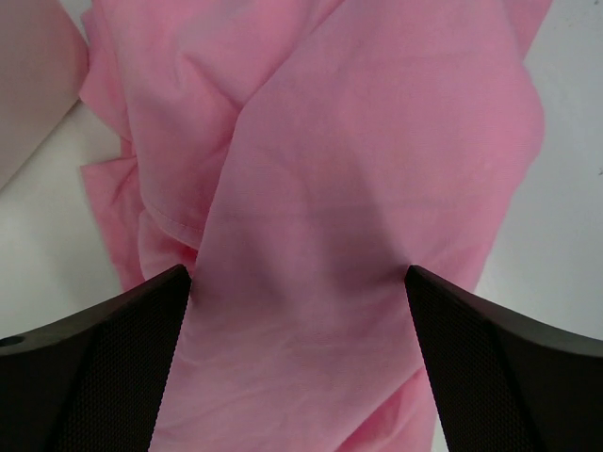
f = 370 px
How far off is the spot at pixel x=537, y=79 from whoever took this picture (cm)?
24.8 centimetres

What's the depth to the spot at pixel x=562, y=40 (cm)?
25.2 centimetres

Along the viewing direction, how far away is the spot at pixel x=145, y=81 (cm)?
13.6 centimetres

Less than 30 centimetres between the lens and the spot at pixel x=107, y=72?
yes

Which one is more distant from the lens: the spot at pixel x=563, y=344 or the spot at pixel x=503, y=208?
the spot at pixel x=503, y=208

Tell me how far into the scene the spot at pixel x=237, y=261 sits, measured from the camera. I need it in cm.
13.3 centimetres

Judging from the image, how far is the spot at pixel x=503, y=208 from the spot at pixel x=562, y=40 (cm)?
19.3 centimetres

